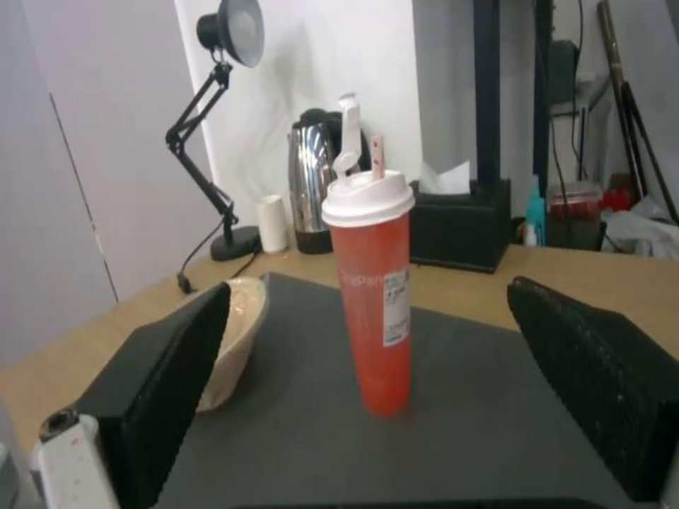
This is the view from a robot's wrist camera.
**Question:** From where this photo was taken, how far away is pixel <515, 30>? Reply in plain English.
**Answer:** Along the camera's viewing axis, pixel <515, 30> is 0.986 m out.

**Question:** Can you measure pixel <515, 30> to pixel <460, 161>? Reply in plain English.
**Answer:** The direct distance between pixel <515, 30> and pixel <460, 161> works out to 0.398 m.

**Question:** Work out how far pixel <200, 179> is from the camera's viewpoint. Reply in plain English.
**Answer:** The range from the camera to pixel <200, 179> is 0.929 m.

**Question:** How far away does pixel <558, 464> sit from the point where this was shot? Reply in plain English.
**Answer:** Pixel <558, 464> appears at a camera distance of 0.304 m.

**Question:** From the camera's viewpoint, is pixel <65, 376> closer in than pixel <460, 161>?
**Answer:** Yep

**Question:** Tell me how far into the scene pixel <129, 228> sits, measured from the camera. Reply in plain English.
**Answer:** The range from the camera to pixel <129, 228> is 1.188 m.

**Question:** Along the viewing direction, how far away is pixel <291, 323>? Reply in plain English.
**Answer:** Along the camera's viewing axis, pixel <291, 323> is 0.578 m out.

